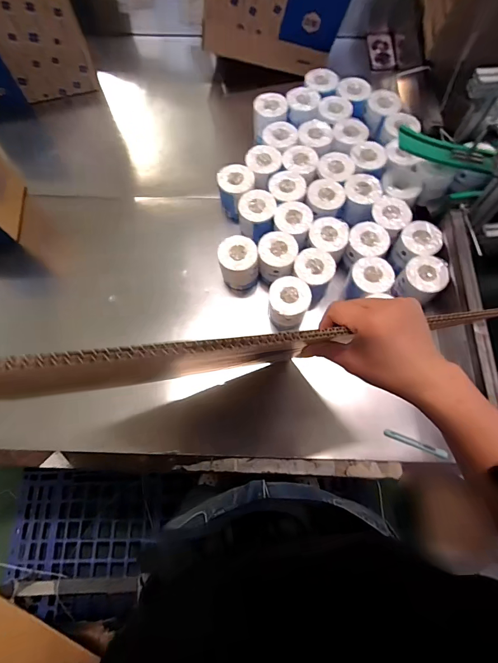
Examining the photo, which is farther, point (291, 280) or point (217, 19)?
point (217, 19)

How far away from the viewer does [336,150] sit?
102.3cm

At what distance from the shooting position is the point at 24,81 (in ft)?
3.872

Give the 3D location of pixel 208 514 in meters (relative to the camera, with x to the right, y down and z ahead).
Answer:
(-0.050, 0.224, 0.441)

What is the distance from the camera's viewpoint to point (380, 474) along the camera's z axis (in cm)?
66.4

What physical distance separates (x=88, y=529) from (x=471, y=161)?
1737 mm

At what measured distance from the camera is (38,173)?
4.676 feet

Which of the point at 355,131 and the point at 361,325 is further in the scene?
the point at 355,131

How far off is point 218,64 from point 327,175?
0.835m

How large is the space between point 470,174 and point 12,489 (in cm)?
219.2

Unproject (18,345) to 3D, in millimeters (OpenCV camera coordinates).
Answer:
(-699, 42, 1090)

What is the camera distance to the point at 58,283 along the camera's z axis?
109.6 cm

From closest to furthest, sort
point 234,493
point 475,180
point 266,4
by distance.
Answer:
point 234,493, point 475,180, point 266,4

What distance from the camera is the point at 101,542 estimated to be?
1.357 metres

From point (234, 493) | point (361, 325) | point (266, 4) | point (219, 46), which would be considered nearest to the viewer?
point (361, 325)

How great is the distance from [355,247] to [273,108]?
51.8 centimetres

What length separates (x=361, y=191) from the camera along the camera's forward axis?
95.9 centimetres

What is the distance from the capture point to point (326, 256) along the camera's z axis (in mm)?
872

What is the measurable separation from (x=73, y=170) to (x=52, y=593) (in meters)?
1.595

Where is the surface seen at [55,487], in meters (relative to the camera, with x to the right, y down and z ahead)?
(-0.753, 0.609, 1.399)

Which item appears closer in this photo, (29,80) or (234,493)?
(234,493)

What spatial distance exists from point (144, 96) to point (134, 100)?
0.043 meters

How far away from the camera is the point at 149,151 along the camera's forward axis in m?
1.633
